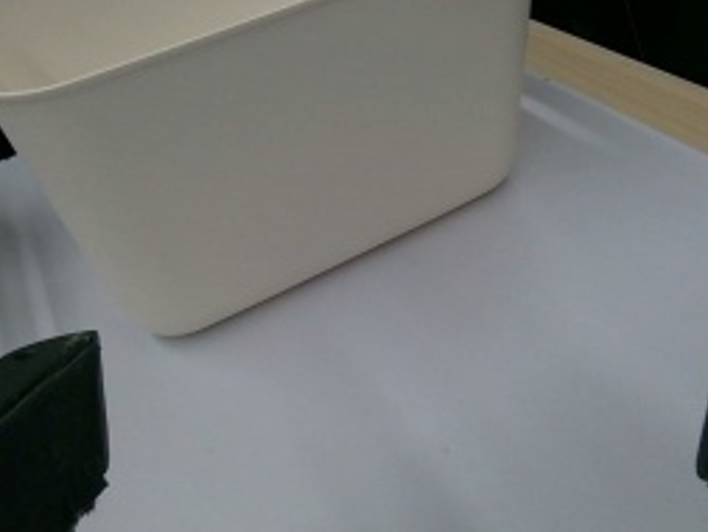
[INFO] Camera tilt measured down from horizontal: 43 degrees
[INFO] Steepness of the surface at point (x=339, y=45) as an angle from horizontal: 88 degrees
